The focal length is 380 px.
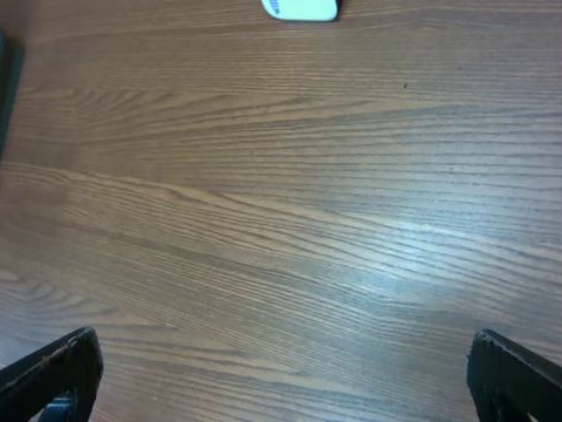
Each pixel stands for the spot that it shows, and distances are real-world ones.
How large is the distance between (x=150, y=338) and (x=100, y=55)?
0.41 m

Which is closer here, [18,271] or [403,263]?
[403,263]

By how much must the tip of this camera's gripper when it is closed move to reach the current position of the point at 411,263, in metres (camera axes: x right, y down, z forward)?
(0.122, 0.014, 0.259)

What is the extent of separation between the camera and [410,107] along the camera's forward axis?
377 millimetres

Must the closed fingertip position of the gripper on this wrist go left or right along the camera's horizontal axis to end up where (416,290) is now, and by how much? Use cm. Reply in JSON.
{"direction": "right", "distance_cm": 12.4}

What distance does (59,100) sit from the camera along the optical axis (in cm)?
57.5

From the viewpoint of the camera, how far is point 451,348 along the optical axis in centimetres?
33.1

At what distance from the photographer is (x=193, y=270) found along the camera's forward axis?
0.44 m

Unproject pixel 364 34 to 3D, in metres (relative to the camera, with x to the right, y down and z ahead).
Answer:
(0.091, -0.190, 0.407)

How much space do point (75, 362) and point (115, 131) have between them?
49.3cm

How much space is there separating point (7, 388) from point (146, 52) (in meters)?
0.54

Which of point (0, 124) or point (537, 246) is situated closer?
point (537, 246)

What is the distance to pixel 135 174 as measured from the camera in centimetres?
49.5

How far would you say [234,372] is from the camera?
1.318 ft

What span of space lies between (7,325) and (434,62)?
0.65 metres

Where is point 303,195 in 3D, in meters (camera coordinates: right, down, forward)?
(0.024, -0.017, 0.404)

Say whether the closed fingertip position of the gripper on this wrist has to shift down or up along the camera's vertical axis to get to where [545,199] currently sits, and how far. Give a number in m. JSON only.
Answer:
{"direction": "up", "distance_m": 0.044}

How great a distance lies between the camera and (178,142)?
477 mm

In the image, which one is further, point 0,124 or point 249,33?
point 0,124

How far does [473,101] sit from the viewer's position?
356 mm

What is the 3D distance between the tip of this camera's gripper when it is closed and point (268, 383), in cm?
32.4

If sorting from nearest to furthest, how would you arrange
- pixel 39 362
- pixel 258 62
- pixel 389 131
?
pixel 39 362 < pixel 389 131 < pixel 258 62

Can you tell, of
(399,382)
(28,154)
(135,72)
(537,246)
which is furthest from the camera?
(28,154)

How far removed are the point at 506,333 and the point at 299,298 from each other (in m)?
0.19

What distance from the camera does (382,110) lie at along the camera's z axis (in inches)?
15.23

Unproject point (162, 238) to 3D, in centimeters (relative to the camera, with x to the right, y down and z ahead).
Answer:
(-14.4, 3.3, 46.3)

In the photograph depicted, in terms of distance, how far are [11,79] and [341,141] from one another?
56.1 cm
